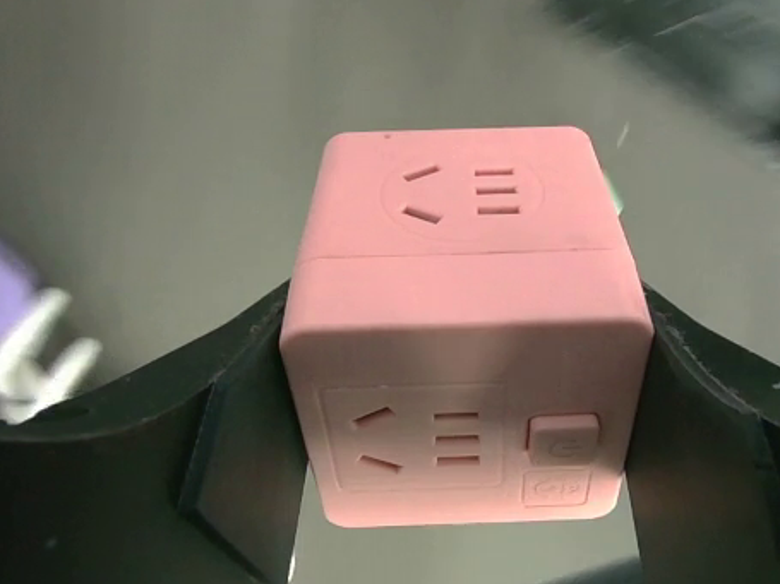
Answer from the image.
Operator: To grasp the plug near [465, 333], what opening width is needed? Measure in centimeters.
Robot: 5.7 centimeters
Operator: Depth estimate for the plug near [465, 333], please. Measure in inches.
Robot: 4.0 inches
